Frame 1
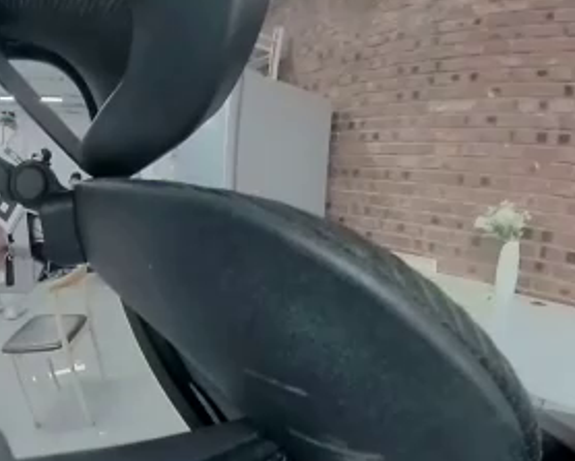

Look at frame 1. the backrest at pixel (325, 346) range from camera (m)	0.06
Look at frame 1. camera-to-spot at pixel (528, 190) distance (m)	0.88
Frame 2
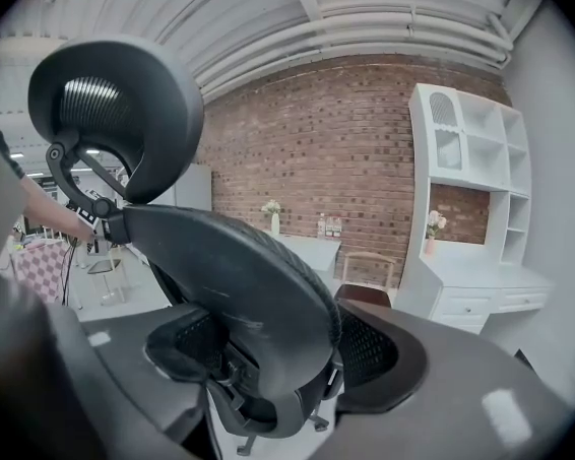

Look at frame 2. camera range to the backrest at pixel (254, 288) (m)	0.06
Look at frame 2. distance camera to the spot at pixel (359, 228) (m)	1.27
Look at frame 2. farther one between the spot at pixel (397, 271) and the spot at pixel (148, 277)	spot at pixel (148, 277)
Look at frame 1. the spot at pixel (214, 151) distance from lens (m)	1.36
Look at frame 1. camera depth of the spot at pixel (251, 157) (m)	1.36
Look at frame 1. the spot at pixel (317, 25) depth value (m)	1.77
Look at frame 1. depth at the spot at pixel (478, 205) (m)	1.05
